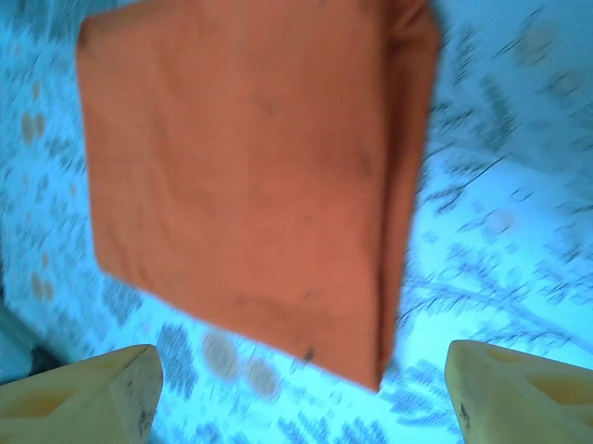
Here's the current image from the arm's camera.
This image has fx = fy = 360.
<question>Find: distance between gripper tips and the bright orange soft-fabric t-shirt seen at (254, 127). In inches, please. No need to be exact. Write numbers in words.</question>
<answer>Six inches</answer>
